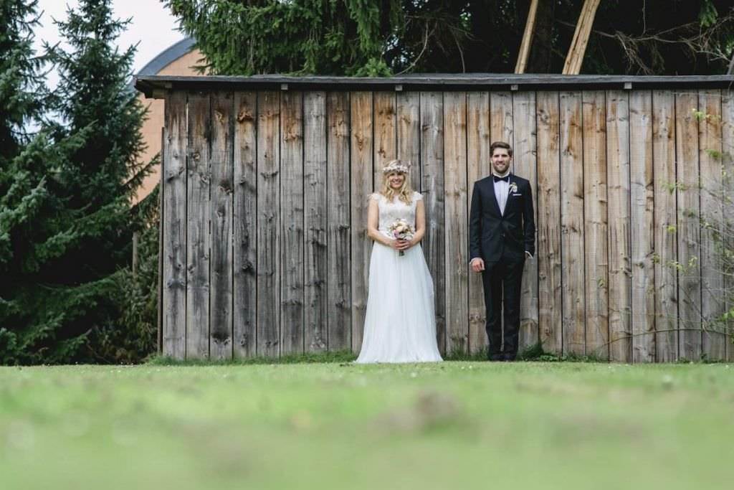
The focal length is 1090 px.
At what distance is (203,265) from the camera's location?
1069cm

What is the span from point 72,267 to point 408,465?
41.9 ft

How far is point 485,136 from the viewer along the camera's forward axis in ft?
35.3

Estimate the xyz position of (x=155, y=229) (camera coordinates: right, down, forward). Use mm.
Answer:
(-2832, -212, 14586)

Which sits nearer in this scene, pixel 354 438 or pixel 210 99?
pixel 354 438

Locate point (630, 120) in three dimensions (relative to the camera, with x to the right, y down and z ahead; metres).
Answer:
(2.59, -1.23, 10.69)

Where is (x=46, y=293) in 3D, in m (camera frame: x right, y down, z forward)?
(-4.20, 0.63, 14.22)

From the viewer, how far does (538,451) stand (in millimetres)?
2998

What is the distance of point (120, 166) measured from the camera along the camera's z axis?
49.8 ft

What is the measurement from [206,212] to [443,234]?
2346 millimetres

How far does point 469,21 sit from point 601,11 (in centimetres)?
195

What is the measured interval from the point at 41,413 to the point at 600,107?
7.83 m

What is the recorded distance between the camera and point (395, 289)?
10328 millimetres

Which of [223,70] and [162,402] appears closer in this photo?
[162,402]

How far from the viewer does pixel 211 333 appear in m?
10.6

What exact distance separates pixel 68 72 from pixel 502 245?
8140 mm

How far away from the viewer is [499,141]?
10484mm

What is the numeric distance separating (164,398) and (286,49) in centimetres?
1070

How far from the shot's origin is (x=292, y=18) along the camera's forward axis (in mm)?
14344

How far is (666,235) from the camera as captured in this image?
10562mm

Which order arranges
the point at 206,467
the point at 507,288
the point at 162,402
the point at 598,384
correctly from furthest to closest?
the point at 507,288, the point at 598,384, the point at 162,402, the point at 206,467

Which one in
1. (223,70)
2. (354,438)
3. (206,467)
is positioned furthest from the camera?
(223,70)

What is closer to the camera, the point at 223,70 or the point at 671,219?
the point at 671,219
